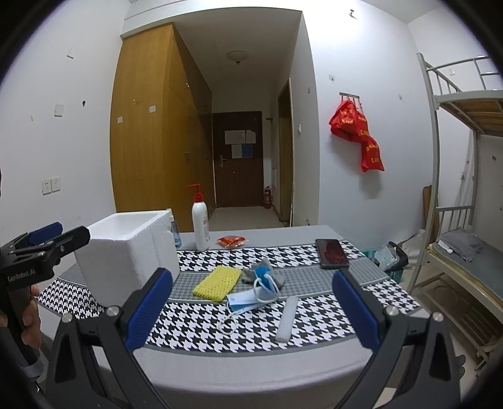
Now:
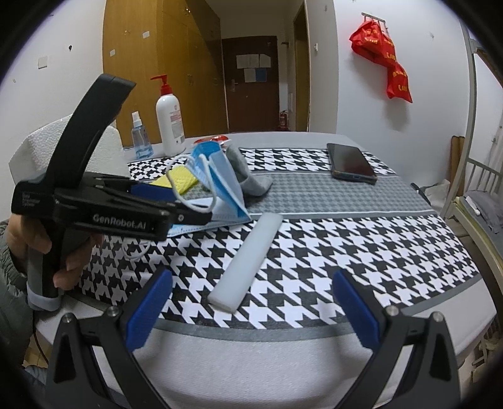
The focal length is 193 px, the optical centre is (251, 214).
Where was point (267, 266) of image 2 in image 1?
[296, 322]
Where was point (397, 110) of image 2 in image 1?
[371, 180]
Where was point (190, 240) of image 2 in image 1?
[251, 314]
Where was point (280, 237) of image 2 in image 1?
[298, 308]
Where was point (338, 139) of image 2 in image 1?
[323, 232]
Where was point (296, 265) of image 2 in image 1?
[309, 319]
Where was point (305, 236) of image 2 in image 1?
[310, 306]
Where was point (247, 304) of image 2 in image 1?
[292, 338]
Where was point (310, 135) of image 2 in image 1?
[302, 230]
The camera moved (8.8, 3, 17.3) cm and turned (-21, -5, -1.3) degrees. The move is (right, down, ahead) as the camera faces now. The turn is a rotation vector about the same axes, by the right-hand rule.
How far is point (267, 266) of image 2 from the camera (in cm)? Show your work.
Match in image 1: (296, 322)
Lens distortion: too large to triangulate
Depth by eye ≈ 15.4 cm
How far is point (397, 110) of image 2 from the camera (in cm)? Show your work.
Match in image 1: (371, 180)
Lens distortion: too large to triangulate
Depth by eye ≈ 97.0 cm
